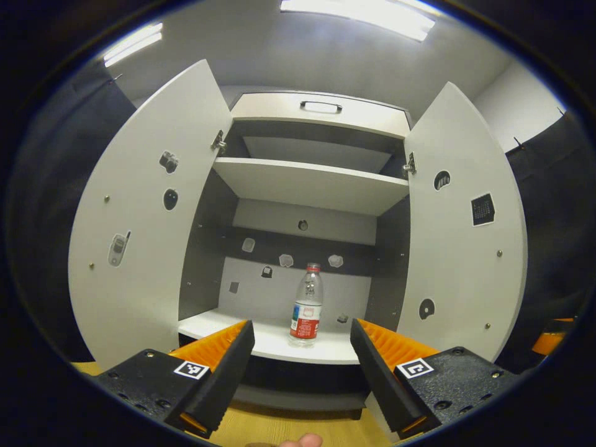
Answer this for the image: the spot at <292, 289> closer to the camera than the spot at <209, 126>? Nope
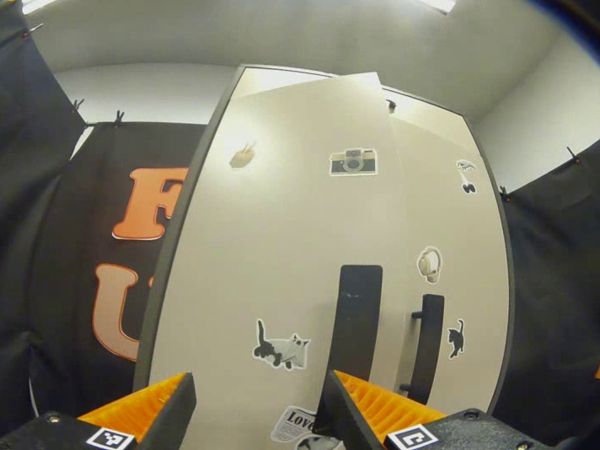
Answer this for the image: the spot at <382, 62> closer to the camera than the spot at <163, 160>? Nope
